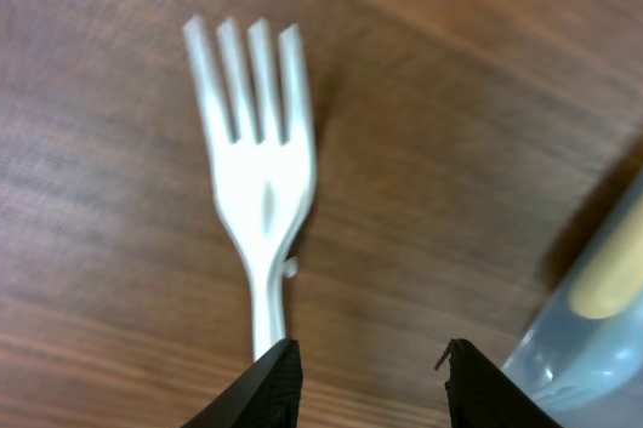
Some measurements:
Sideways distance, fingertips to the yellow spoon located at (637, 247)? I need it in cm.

Something like 8.4 cm right.

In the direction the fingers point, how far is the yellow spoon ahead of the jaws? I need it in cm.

3.7 cm forward.

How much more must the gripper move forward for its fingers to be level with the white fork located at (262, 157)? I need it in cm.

3.5 cm forward.

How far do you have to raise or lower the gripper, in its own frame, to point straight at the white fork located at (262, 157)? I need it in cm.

Go 4.0 cm up.

